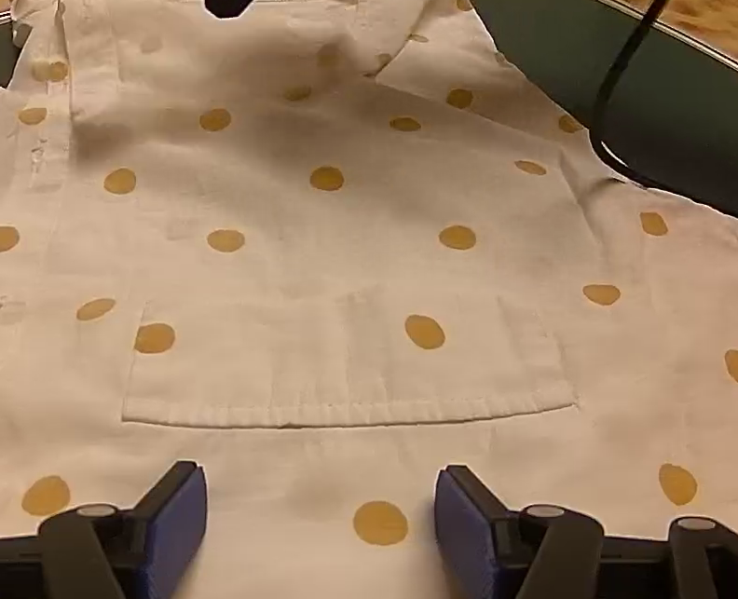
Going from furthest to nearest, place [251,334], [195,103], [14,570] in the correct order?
[195,103] → [251,334] → [14,570]

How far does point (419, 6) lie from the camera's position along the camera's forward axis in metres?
0.381

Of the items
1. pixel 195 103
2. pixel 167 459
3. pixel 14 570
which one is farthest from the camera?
pixel 195 103

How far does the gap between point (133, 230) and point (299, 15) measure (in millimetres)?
203

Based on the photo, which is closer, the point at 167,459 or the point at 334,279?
the point at 167,459

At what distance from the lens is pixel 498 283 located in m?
0.217

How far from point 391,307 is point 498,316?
0.106 feet

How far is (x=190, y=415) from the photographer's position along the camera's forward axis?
0.170 metres

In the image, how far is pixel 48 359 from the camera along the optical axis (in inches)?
7.07

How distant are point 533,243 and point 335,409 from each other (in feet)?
0.330

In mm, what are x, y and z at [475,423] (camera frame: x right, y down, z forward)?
(28, 32, 175)

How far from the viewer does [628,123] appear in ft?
1.043

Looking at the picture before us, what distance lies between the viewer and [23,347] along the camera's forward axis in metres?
0.182

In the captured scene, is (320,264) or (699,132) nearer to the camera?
(320,264)

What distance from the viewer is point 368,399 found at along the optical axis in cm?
17.9

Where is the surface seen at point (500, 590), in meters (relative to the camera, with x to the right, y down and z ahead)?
(0.018, 0.040, 0.087)

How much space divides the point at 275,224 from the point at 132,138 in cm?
8.5

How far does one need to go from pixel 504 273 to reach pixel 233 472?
111mm

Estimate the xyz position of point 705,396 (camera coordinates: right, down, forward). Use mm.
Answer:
(100, 28, 185)

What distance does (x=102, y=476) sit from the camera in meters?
0.152

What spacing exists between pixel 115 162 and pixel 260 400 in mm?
136

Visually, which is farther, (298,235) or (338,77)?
(338,77)

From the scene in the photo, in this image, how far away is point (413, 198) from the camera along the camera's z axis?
0.250 m
